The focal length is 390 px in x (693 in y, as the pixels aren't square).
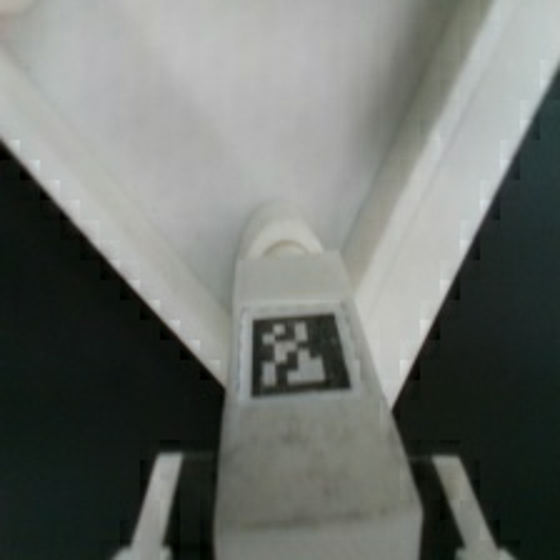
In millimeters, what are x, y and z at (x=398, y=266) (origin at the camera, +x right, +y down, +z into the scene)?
(40, -2, 138)

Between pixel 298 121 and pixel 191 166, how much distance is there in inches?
1.64

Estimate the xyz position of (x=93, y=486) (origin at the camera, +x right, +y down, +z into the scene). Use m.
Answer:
(-0.079, 0.049, 0.165)

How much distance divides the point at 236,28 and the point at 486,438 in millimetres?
153

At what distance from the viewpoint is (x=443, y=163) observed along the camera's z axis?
13.4 centimetres

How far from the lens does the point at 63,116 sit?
140 millimetres

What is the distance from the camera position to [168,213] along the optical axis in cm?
14.9

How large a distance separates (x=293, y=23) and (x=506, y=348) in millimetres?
126

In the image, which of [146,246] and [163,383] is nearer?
[146,246]

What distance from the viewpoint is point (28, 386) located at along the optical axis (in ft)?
0.506

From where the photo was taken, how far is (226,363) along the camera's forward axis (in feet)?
0.435

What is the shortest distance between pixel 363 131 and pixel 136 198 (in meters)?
0.088

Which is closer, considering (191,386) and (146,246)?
(146,246)

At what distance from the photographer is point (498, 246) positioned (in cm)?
17.3

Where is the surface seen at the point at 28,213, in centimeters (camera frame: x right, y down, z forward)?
(-9.3, -1.3, 14.5)

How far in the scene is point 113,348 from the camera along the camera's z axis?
0.517 ft

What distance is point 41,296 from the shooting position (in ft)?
0.493

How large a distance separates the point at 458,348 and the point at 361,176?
0.066m

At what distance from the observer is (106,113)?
5.56 inches

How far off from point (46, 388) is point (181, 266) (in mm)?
61
